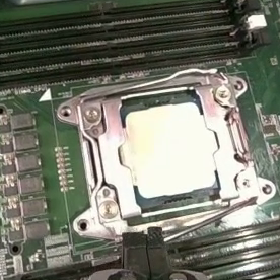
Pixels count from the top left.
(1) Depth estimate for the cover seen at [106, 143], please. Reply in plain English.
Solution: 7.8 inches or so.
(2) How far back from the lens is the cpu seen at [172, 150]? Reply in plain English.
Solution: Roughly 7.8 inches.
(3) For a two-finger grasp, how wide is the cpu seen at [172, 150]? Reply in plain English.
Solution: I'd estimate 1.9 inches.
